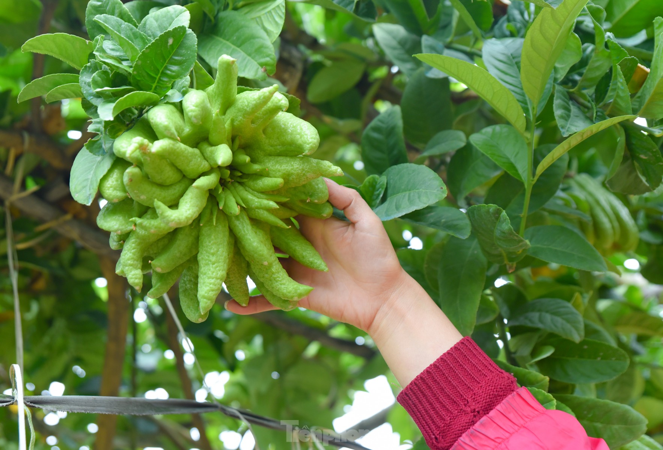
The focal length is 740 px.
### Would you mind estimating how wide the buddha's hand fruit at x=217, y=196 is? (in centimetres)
about 18.2 cm

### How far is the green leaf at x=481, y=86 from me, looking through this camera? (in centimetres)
about 63.1 cm

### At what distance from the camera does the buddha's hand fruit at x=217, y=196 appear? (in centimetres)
about 55.4 cm

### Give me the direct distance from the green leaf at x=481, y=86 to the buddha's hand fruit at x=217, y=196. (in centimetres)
about 24.6 cm

